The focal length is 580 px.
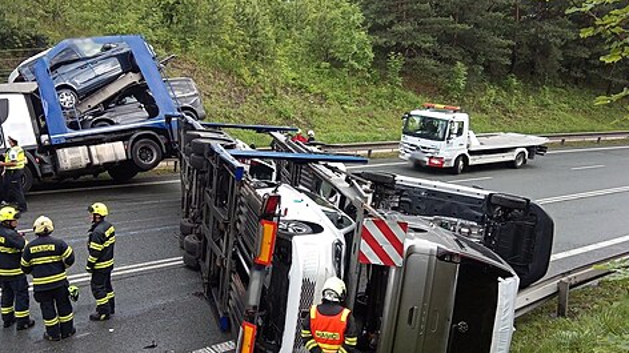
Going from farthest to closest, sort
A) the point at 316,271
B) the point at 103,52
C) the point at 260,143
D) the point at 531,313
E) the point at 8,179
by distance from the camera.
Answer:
the point at 260,143, the point at 103,52, the point at 8,179, the point at 531,313, the point at 316,271

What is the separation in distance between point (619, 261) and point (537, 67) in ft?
107

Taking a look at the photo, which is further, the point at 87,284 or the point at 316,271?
the point at 87,284

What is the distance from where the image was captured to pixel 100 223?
20.5 ft

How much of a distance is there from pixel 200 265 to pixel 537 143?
1493 centimetres

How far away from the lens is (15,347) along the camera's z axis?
5509 millimetres

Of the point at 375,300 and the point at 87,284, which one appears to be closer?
the point at 375,300

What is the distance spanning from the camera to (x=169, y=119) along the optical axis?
38.4ft

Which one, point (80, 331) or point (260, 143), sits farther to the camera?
point (260, 143)

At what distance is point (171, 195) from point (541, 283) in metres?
7.70

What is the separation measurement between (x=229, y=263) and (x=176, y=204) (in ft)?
19.6

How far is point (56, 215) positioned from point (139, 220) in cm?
153

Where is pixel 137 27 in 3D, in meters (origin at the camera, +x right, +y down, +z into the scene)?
(-6.04, -5.11, 19.77)

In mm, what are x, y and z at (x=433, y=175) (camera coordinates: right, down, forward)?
(3383, -32, 16837)

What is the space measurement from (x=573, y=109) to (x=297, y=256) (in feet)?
102

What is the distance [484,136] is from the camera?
780 inches

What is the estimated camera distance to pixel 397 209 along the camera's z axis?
25.5 ft

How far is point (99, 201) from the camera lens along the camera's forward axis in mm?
11151

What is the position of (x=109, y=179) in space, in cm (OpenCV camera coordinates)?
(-478, 6, 1337)

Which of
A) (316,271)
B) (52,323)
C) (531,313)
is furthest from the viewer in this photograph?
(531,313)

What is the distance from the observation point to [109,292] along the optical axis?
20.6 ft

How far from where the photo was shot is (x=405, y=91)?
2704 cm

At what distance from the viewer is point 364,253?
464cm
